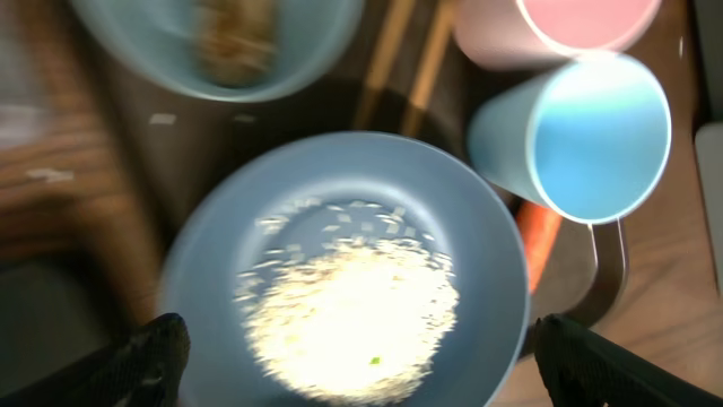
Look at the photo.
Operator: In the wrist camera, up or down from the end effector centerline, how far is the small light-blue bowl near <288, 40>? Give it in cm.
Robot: 6.5 cm up.
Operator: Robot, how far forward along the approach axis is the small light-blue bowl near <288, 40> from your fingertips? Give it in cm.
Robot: 14.7 cm.
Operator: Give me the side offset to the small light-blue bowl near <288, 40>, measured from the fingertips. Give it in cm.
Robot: 4.1 cm to the left.
